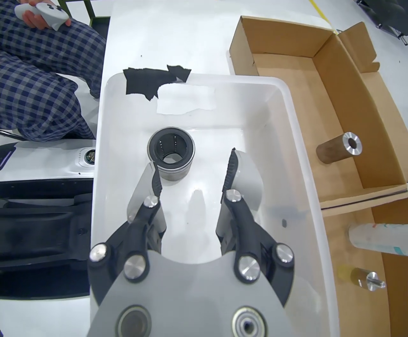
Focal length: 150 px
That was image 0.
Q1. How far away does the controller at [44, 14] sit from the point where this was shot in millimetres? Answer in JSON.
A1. {"answer_mm": 304}

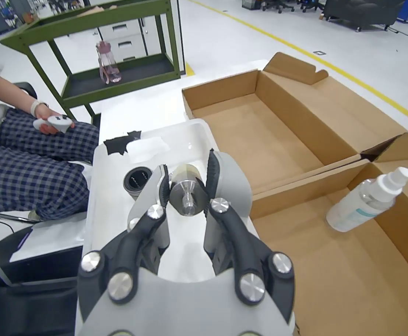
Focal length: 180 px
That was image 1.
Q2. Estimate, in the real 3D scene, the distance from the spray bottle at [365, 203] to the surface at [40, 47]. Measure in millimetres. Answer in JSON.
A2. {"answer_mm": 5094}

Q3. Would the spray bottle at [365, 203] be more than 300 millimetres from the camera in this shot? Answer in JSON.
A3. {"answer": false}

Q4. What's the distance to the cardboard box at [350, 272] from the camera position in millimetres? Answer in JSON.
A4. {"answer_mm": 239}

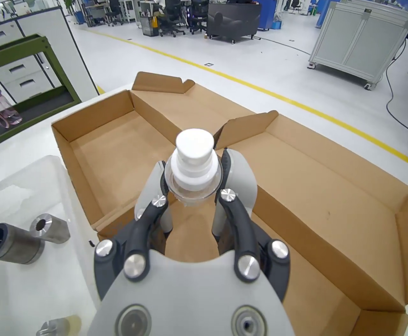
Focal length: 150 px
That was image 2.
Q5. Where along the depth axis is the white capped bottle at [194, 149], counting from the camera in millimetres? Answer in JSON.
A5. {"answer_mm": 82}

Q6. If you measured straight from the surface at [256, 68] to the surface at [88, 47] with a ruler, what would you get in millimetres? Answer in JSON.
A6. {"answer_mm": 3764}

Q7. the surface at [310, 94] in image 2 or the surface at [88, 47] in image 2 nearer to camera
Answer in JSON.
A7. {"answer": "surface at [310, 94] in image 2"}

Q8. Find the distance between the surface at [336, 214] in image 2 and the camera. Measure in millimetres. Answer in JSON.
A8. {"answer_mm": 215}

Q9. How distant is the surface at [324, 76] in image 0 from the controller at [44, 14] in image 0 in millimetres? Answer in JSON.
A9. {"answer_mm": 652}

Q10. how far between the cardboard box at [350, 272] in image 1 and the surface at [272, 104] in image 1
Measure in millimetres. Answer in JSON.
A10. {"answer_mm": 366}

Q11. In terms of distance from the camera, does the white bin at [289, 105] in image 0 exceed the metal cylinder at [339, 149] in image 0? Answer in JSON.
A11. {"answer": false}

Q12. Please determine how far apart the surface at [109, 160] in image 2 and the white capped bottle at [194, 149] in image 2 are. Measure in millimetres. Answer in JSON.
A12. {"answer_mm": 344}

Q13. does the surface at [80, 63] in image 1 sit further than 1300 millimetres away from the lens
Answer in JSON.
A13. {"answer": true}

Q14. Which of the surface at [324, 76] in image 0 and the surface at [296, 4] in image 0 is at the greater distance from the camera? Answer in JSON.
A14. {"answer": "surface at [296, 4] in image 0"}

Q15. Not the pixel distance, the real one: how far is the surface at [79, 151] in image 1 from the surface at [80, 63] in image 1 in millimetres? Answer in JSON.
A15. {"answer_mm": 2590}

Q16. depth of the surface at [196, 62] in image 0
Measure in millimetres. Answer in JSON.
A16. {"answer_mm": 295}

